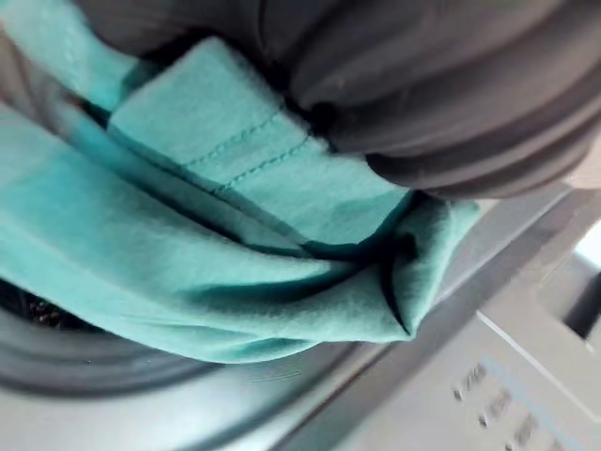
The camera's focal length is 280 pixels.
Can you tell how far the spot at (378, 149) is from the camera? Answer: 6.4 cm
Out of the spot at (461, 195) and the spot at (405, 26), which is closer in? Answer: the spot at (405, 26)
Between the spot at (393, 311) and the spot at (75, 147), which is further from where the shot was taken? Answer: the spot at (393, 311)
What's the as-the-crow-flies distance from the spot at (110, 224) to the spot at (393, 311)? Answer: 7.8 cm
